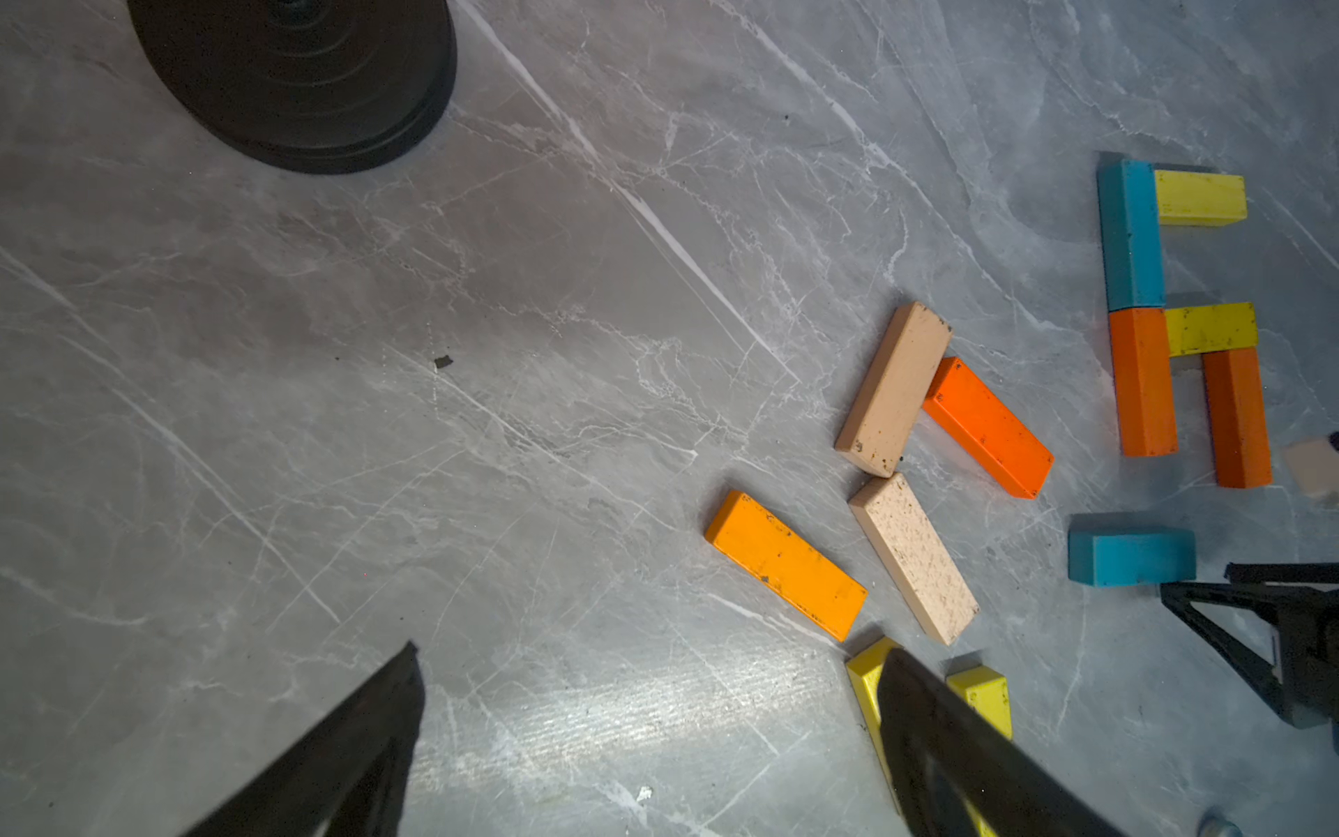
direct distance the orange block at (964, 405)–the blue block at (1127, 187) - 192 mm.
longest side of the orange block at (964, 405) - 90 mm.
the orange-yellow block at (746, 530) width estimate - 27 mm.
